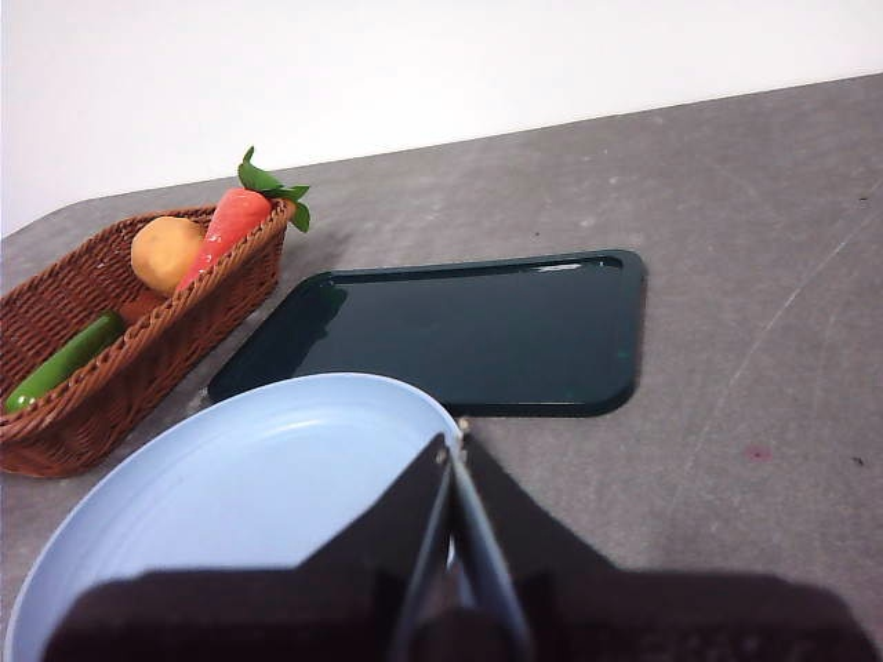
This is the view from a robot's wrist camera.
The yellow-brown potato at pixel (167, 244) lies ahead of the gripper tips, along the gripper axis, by 0.371 metres.
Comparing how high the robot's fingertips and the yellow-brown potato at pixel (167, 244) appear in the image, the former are lower.
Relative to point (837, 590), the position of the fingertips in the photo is higher.
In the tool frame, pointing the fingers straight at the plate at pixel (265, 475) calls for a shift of 0.095 metres left and 0.110 metres down.
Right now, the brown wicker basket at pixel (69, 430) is 0.288 metres from the gripper tips.
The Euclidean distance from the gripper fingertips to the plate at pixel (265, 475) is 0.217 metres.
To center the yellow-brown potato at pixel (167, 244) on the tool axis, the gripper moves 0.221 metres left and 0.042 metres down.
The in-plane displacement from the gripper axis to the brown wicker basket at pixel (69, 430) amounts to 0.201 metres left and 0.096 metres down.
